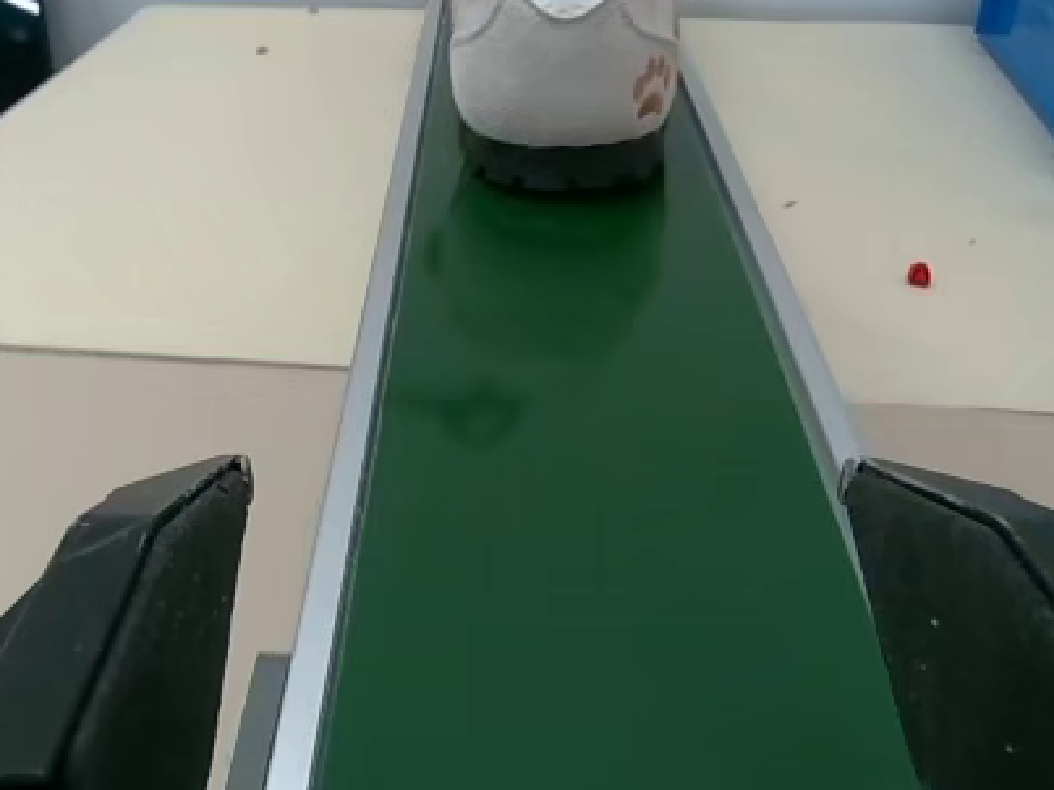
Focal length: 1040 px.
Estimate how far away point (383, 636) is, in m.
0.152
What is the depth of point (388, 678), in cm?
14.6
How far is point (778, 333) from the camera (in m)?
0.215
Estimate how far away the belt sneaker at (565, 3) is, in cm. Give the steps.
True size ≈ 5.5 cm
Edges: (451, 3), (676, 3)
Size in pixels = 676 - 451 = 225 px
Distance from the camera = focal length × true size / size in pixels = 1040 × 5.5 / 225 = 25.4 cm
